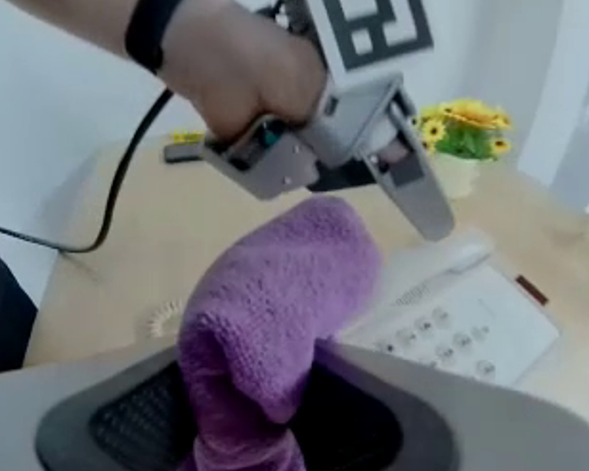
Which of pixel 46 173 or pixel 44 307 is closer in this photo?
pixel 44 307

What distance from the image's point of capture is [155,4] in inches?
4.57

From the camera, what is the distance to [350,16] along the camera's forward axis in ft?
0.37

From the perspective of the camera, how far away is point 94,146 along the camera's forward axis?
585 mm

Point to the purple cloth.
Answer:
[270, 301]

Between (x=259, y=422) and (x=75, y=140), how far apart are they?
2.461ft

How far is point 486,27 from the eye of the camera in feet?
2.71

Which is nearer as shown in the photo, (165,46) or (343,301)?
(343,301)

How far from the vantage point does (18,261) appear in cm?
64.6

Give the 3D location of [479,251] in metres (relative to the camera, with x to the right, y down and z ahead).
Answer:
(0.195, 0.020, 0.288)

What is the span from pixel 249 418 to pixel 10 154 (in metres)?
0.83

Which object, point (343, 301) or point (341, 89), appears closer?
point (343, 301)

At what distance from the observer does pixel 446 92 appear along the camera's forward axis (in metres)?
0.94

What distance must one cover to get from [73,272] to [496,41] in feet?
4.61

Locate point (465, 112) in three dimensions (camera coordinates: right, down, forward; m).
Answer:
(0.301, -0.203, 0.443)

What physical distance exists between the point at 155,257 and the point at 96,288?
7.9 cm

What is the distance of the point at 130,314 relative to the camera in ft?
0.86

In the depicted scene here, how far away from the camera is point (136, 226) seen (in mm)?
369
